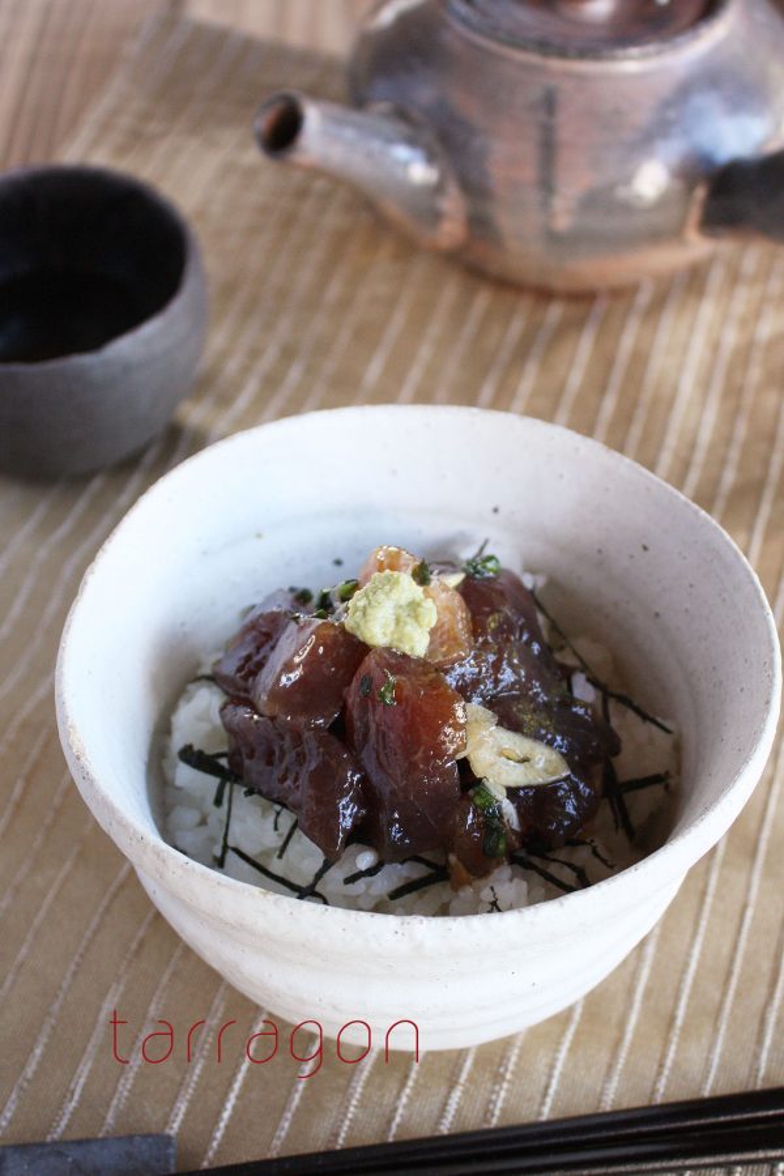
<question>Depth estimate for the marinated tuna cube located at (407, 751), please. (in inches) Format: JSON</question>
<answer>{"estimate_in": 11.9}</answer>
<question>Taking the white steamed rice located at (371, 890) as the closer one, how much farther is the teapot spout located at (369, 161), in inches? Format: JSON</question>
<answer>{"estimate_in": 5.1}</answer>
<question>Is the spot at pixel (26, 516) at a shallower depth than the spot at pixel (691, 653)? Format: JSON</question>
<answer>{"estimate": false}</answer>
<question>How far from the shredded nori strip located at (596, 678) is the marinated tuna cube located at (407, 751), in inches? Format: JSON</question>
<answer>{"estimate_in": 2.5}</answer>
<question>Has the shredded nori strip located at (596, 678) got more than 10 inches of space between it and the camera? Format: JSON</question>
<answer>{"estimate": true}</answer>
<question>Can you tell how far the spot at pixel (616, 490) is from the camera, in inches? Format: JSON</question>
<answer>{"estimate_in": 13.5}</answer>
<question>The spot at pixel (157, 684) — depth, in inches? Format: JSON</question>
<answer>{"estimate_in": 13.5}</answer>
